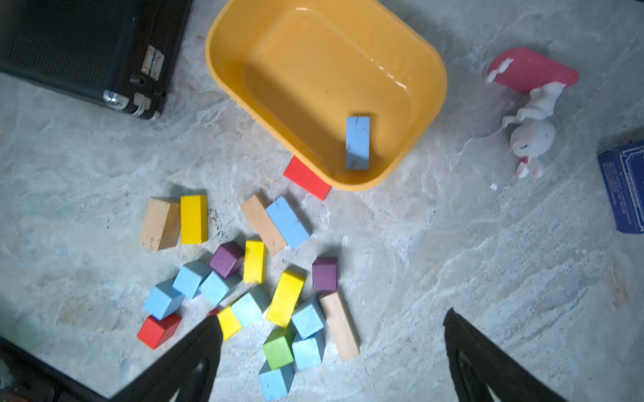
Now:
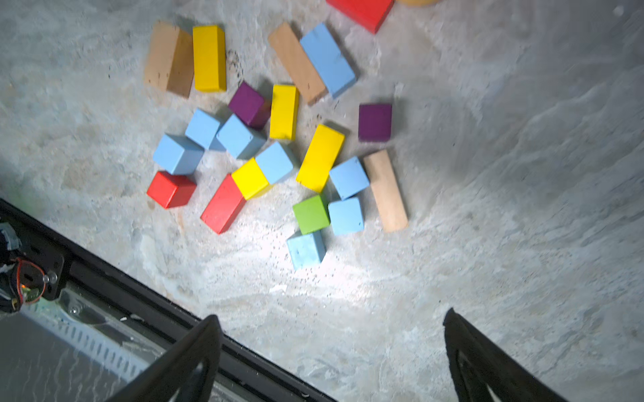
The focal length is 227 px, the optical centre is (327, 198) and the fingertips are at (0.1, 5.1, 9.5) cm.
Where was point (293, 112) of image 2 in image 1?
[262, 262]
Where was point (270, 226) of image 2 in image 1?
[246, 353]
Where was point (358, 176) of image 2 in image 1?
[314, 320]
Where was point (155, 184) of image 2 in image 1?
[145, 328]
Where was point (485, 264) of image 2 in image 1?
[424, 380]
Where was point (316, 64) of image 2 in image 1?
[279, 227]
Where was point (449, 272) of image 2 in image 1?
[397, 388]
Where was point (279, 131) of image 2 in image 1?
[251, 277]
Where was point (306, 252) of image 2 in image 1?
[275, 385]
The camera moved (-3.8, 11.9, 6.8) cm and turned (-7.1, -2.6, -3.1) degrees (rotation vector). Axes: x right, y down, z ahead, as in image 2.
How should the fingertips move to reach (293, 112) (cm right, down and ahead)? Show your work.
Same point in image 1: (262, 262)
Lens distortion: small, but non-square pixels can throw off triangulation
Estimated depth ≈ 23.3 cm
Right of the camera ≈ -3.5 cm
Down from the camera ≈ -8.3 cm
Offset = (right, down, depth) - fingertips = (-3.5, -8.3, 23.3) - (0.1, 5.1, 9.5) = (-3.6, -13.4, 13.8) cm
Between the fingers? no
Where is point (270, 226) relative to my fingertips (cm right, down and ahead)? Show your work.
Same point in image 1: (246, 353)
Lens distortion: small, but non-square pixels can throw off triangulation
Estimated depth ≈ 26.2 cm
Right of the camera ≈ -6.6 cm
Down from the camera ≈ 3.0 cm
Offset = (right, down, depth) - fingertips = (-6.6, 3.0, 26.2) - (0.1, 5.1, 9.5) = (-6.7, -2.1, 16.7) cm
Between the fingers? no
